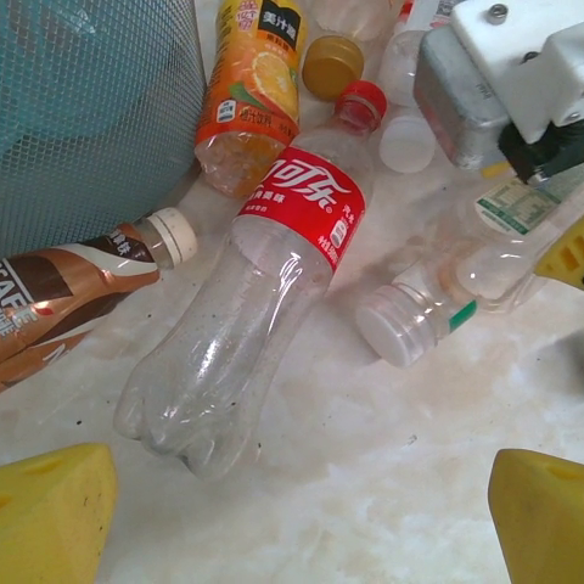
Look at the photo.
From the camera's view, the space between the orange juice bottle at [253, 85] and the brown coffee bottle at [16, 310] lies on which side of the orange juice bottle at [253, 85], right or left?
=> left
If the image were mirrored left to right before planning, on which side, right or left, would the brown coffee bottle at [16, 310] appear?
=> right
